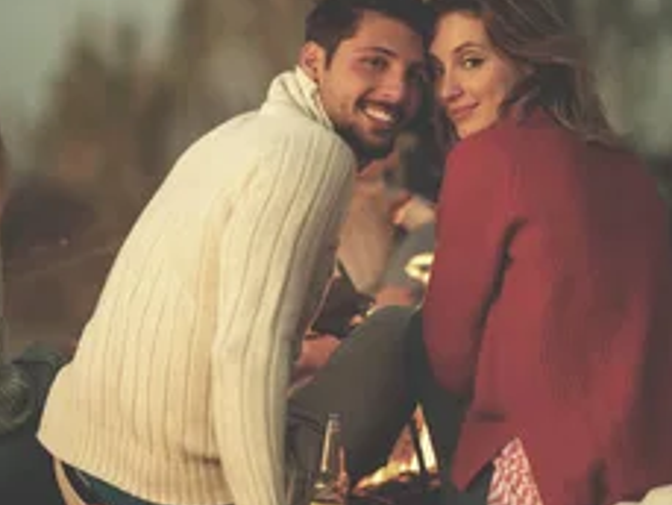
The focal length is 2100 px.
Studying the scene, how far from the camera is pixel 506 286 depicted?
4.59m

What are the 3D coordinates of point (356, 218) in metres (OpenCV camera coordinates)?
(0.07, -0.12, 7.51)

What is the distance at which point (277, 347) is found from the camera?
4252 millimetres

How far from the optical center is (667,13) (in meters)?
13.4

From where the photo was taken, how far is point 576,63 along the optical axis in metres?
4.70

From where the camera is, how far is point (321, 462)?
4.75m

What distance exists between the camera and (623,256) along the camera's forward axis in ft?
15.0

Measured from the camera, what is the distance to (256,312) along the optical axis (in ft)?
13.9

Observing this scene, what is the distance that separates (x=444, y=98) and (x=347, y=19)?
1.02ft

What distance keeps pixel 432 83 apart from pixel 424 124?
7.26ft

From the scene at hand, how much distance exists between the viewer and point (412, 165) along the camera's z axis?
357 inches

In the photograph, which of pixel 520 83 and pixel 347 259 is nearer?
pixel 520 83

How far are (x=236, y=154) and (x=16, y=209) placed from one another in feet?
28.7

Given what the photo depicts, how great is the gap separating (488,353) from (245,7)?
27.3ft

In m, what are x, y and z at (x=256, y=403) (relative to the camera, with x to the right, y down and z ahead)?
(-0.16, 0.30, 4.24)

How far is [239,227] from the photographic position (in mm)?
4274

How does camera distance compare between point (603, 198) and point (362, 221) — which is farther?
point (362, 221)

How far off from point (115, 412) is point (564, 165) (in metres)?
1.11

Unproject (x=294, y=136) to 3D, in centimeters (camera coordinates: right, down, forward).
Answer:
(-9, -24, 435)

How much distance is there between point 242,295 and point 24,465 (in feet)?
3.43
